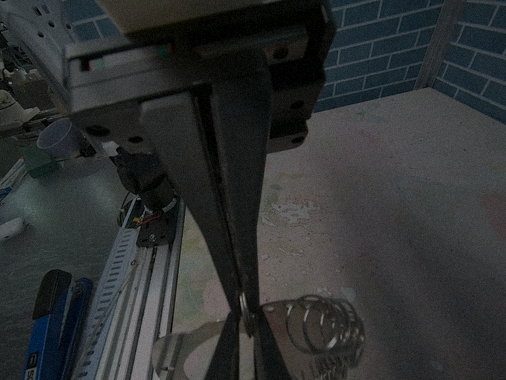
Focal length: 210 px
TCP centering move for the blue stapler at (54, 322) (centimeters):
left 25.8; down 18.5
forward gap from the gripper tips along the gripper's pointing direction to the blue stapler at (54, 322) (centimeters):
12.5
